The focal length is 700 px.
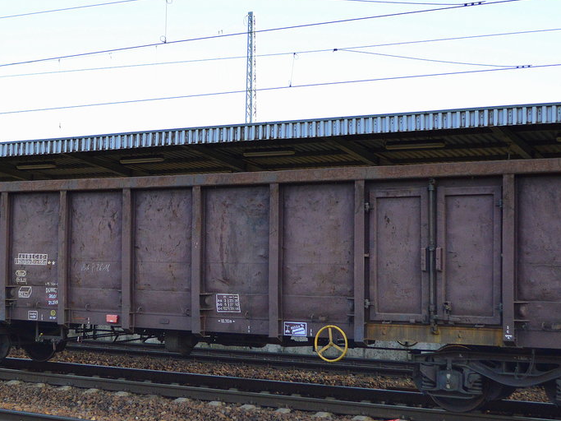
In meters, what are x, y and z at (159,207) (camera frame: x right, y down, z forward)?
(-1.65, -0.04, 9.60)

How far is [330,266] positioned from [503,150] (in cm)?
735

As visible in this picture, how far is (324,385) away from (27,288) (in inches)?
183

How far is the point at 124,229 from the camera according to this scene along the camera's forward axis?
9642 millimetres

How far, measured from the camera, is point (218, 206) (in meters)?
9.24

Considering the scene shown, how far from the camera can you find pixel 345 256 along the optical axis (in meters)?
8.48

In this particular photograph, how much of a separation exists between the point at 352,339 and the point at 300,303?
2.64 feet

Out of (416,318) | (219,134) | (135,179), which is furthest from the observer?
(219,134)

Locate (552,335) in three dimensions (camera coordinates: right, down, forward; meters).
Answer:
(2.94, 1.35, 7.54)

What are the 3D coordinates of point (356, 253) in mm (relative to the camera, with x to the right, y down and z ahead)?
(906, 511, 8296)

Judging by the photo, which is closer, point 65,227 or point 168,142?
point 65,227

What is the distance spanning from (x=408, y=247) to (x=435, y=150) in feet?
22.4

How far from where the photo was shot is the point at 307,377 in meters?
11.5

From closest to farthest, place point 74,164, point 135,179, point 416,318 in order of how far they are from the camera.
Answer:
point 416,318 → point 135,179 → point 74,164

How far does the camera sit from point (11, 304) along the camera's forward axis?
415 inches

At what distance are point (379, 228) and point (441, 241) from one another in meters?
0.77

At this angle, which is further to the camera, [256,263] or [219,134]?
[219,134]

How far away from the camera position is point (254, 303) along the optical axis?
8984 mm

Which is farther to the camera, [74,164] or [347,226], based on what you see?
[74,164]

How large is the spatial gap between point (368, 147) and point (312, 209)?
6065 millimetres

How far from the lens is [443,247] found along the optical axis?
799 centimetres

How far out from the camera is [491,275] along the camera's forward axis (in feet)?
25.7

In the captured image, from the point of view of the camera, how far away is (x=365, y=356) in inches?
541
